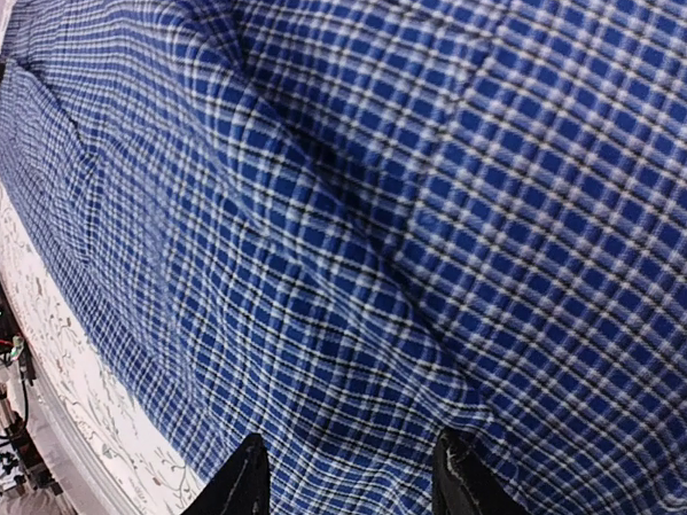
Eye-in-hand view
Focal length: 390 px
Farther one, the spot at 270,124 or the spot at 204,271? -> the spot at 204,271
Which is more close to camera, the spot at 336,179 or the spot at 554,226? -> the spot at 554,226
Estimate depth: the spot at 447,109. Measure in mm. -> 75mm
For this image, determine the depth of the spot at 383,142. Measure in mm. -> 84mm
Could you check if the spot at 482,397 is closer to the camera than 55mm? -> no
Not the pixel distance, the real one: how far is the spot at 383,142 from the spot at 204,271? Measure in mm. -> 69mm
